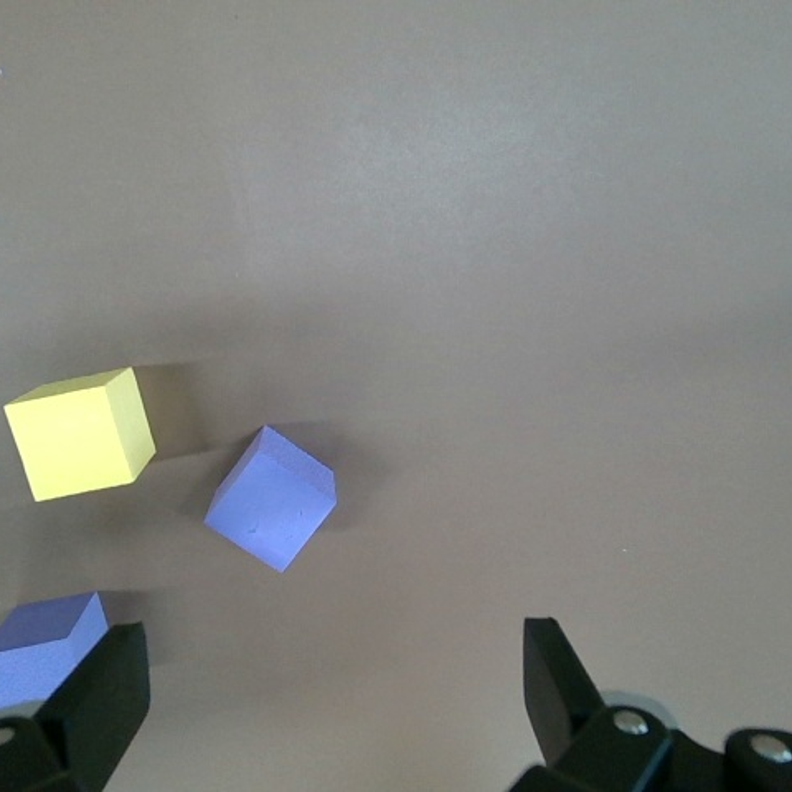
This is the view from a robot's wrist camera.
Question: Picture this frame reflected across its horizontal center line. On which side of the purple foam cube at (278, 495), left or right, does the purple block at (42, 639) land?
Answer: left

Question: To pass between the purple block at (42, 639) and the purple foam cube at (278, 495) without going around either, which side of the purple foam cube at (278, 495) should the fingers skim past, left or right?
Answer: left

